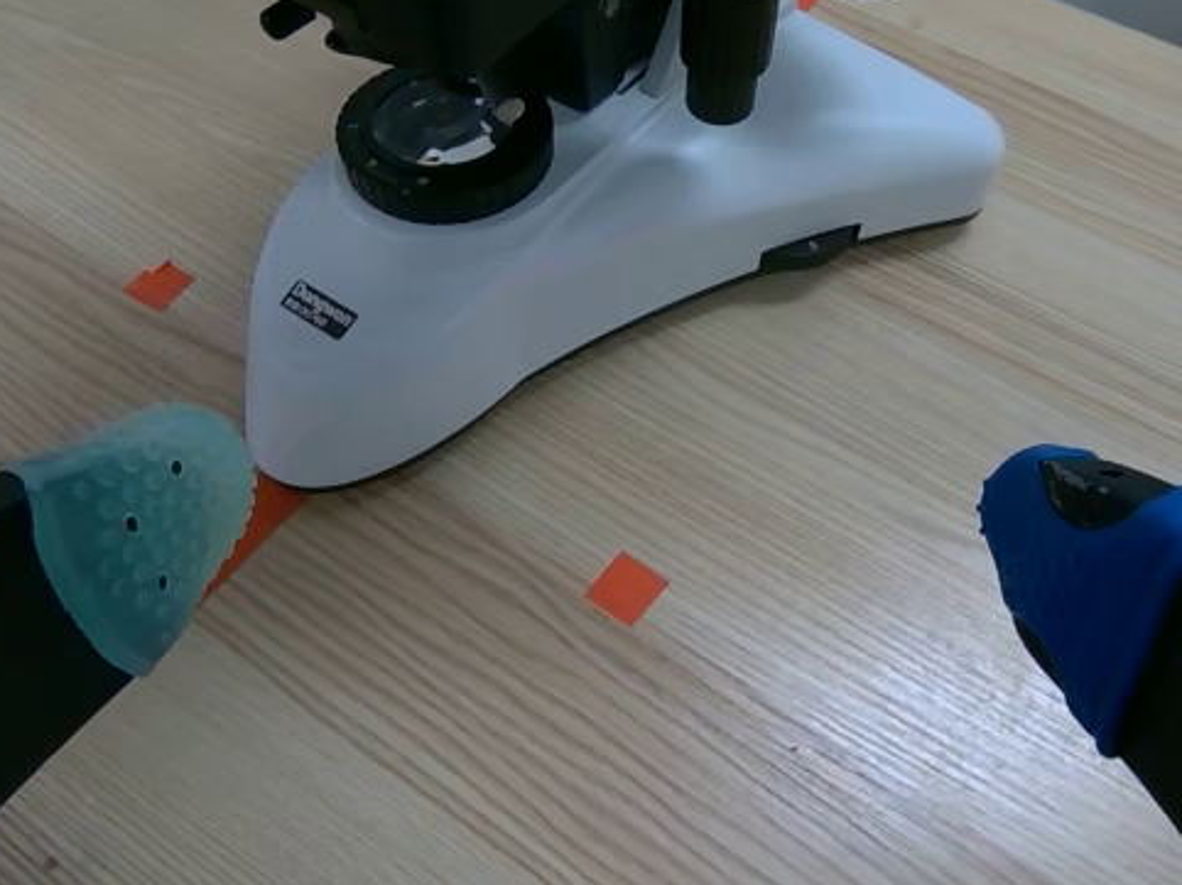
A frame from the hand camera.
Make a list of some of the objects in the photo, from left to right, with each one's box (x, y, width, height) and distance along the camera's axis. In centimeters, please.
1. orange tape piece: [125, 260, 69, 51]; 35.8 cm
2. orange tape piece: [204, 473, 100, 125]; 31.2 cm
3. orange tape piece: [586, 554, 83, 74]; 30.3 cm

